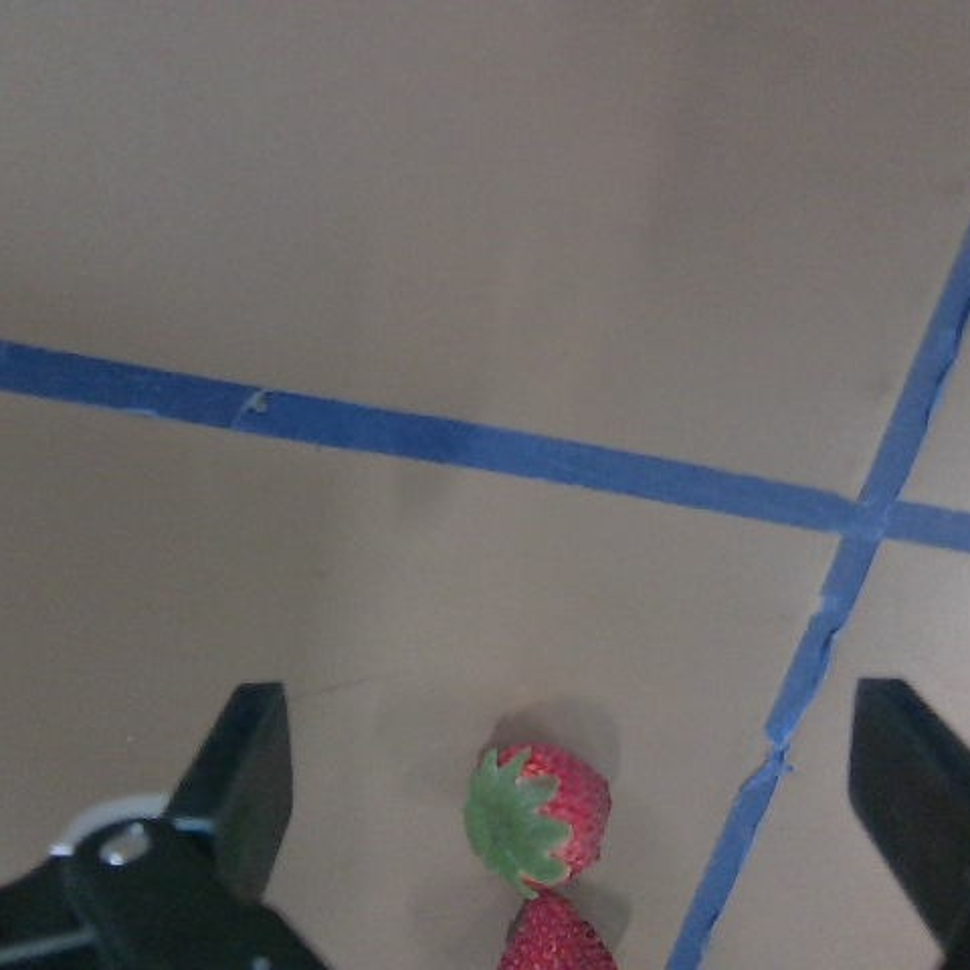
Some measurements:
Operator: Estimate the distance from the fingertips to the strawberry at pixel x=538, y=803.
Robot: 0.053 metres.
